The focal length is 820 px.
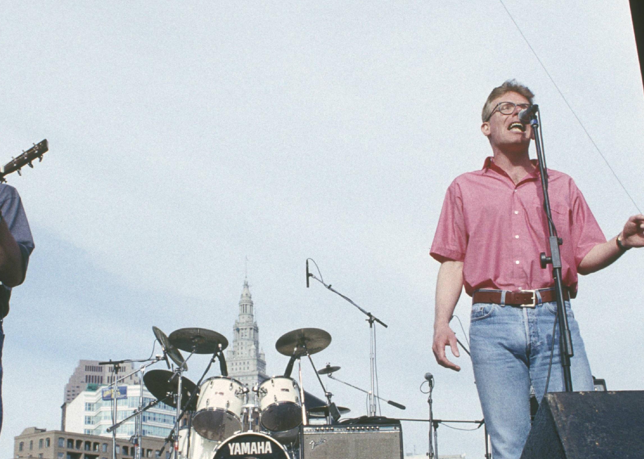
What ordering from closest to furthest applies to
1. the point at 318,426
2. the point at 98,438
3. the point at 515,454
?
1. the point at 515,454
2. the point at 318,426
3. the point at 98,438

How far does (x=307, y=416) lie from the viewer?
27.7ft

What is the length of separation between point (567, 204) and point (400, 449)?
153 inches

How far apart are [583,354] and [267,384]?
6182 mm

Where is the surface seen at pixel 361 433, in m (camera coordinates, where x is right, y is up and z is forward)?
(0.31, -1.61, 6.45)

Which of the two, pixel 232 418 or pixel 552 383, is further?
pixel 232 418

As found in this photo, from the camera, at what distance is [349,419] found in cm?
699

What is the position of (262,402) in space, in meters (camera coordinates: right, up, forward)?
(-0.63, -1.80, 8.48)

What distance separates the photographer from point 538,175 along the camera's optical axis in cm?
307

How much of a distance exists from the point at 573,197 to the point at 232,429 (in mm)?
5738

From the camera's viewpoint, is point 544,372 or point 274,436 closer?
point 544,372

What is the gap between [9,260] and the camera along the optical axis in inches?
112

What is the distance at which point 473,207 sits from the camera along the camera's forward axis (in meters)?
2.97

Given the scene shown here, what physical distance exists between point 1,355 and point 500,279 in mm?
1751

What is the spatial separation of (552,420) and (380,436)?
16.4 ft

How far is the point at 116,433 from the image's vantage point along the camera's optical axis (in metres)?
10.1

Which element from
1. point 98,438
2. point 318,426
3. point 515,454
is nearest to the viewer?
point 515,454

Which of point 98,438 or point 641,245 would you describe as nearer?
point 641,245

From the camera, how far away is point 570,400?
1632mm

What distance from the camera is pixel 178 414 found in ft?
27.3

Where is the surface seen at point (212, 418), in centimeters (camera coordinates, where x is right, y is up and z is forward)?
(-108, -186, 799)

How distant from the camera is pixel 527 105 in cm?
304

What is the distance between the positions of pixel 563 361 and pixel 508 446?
1.05ft
